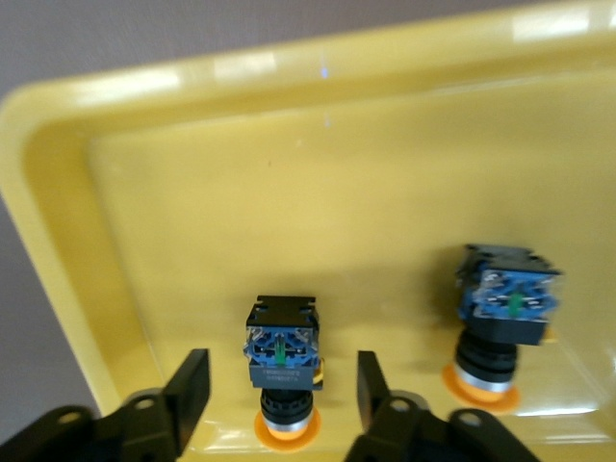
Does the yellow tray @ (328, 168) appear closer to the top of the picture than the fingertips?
yes
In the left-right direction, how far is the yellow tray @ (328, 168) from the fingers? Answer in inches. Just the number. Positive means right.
0.8
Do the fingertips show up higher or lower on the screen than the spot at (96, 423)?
higher
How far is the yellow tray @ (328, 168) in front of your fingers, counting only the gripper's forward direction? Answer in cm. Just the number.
2.5
